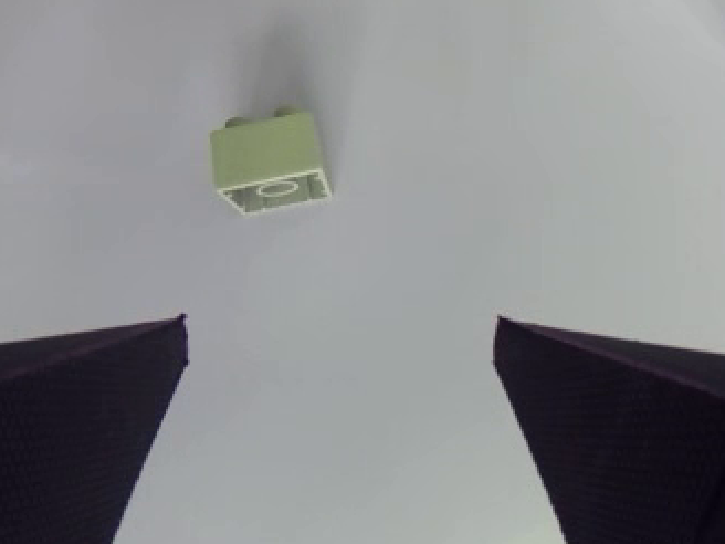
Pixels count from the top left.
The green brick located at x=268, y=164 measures 3.3 centimeters across.
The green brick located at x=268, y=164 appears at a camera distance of 14.4 centimeters.
